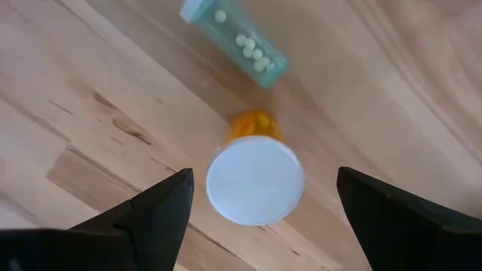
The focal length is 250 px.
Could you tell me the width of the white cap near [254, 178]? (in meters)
Something like 0.043 m.

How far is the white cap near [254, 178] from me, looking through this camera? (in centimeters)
Maybe 11.0 cm.

